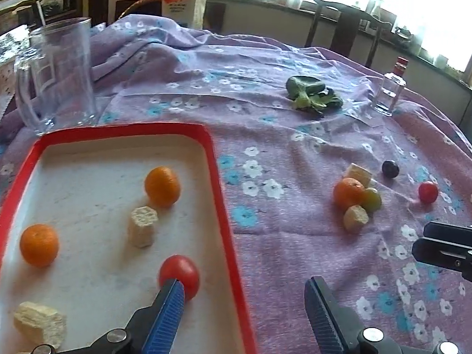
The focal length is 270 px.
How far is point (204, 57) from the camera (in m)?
0.51
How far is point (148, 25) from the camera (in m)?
0.43
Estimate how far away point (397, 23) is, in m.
1.16
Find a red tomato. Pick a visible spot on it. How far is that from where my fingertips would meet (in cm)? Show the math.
Where the fingertips would meet: pixel (244, 284), depth ≈ 13.1 cm
Red tomato: pixel (178, 267), depth ≈ 17.8 cm
Forward = object depth - fingertip depth = 17.8 - 13.1 = 4.7 cm
Right of the fingertips ≈ -4.5 cm
Down from the fingertips ≈ 0.1 cm
Distance = √(forward² + right² + down²) = √(4.7² + (-4.5)² + 0.1²) = 6.5 cm
